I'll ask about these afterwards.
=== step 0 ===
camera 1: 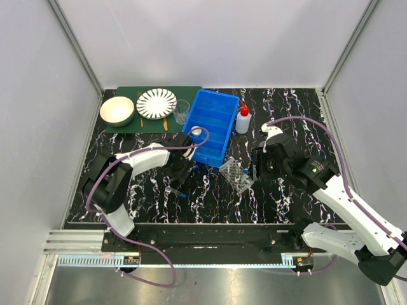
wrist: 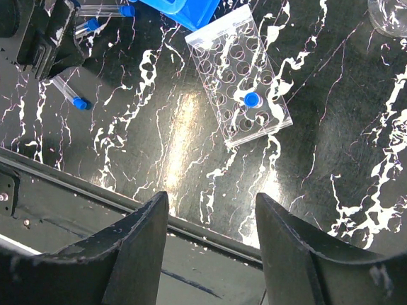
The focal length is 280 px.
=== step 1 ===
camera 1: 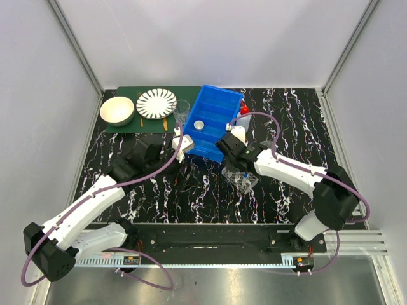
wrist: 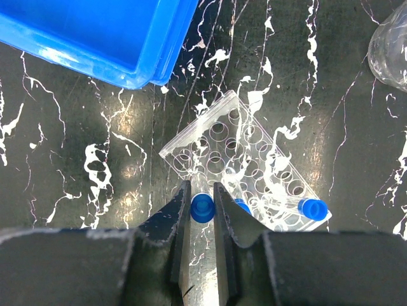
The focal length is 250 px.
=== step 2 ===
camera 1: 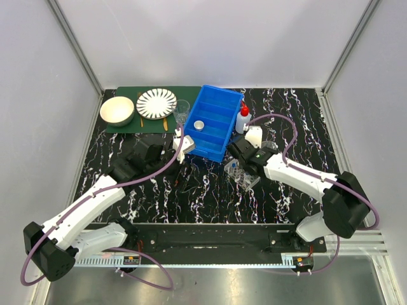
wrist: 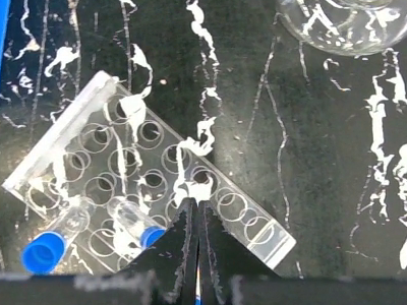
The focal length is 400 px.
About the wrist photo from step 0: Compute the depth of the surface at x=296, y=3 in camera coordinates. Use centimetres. About 30.2cm from the camera.
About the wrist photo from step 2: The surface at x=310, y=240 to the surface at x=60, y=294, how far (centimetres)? It's about 23.0cm.
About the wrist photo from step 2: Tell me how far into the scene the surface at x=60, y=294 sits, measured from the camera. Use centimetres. Roughly 3.3cm.
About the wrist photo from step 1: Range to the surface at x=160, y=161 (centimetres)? Somewhere near 23.3cm.
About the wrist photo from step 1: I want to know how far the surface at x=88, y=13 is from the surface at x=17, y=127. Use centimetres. Around 12.3cm, point to point.
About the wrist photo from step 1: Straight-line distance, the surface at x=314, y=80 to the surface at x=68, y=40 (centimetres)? Estimated: 21.1cm.
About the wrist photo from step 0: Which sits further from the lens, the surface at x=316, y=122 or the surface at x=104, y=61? The surface at x=104, y=61 is farther.
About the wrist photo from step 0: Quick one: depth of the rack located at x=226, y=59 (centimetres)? Roughly 33.1cm from the viewpoint.
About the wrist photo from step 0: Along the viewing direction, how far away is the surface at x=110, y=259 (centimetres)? Close to 6.7cm.
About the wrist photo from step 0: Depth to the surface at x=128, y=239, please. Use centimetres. Estimated at 8.4cm.
